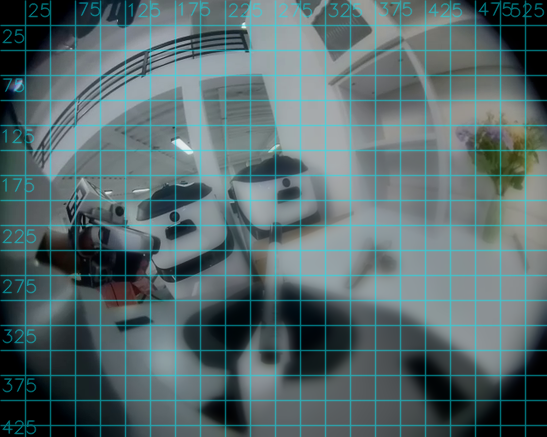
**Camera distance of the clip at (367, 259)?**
219 millimeters.

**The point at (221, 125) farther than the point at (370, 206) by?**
1965 millimeters.

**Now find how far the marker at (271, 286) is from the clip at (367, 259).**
220 millimeters.

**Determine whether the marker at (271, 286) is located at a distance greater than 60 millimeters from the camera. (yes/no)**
Yes.

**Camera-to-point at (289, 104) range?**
952 millimeters.

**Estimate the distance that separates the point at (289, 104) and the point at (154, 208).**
1340 millimeters.

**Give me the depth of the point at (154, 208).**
526 millimeters.

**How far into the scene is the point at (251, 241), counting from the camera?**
855 millimeters.

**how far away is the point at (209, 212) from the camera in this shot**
715 millimeters.

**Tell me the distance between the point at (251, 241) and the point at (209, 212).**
326 millimeters.

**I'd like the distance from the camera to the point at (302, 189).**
796 millimeters.

